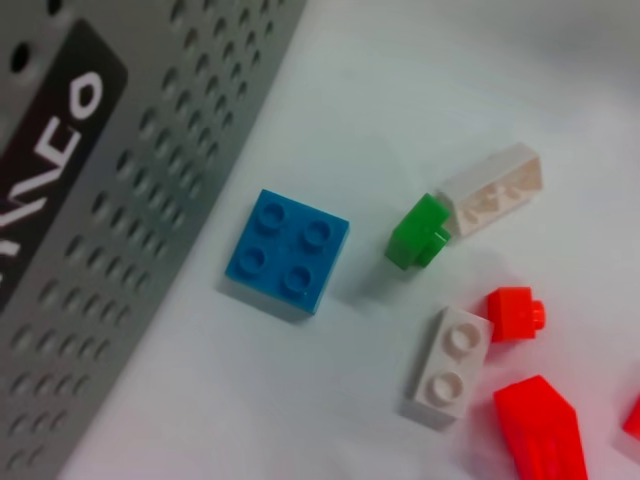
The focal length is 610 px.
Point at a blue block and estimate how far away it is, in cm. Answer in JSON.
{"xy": [288, 255], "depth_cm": 19.4}
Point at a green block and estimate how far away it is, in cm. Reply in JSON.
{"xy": [420, 233], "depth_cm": 17.2}
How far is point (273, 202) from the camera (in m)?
0.20
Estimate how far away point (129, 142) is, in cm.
12.6
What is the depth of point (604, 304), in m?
0.20
